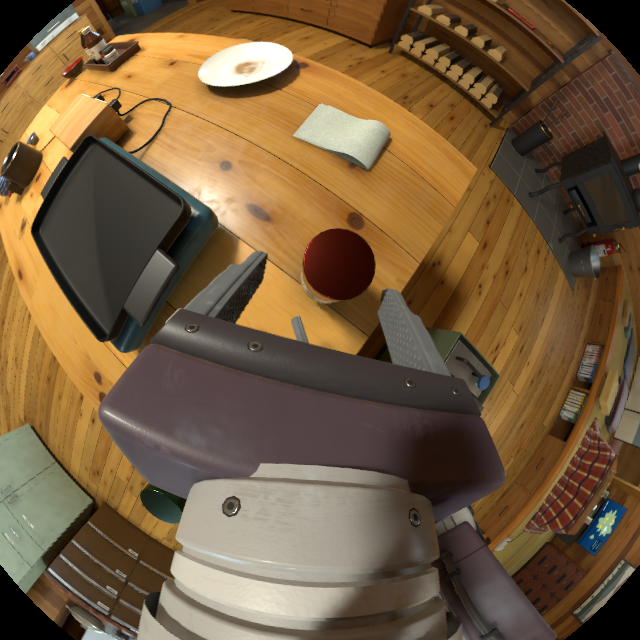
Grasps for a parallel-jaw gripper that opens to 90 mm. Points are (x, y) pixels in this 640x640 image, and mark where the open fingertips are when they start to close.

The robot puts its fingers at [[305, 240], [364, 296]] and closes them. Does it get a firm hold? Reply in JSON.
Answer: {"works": true}

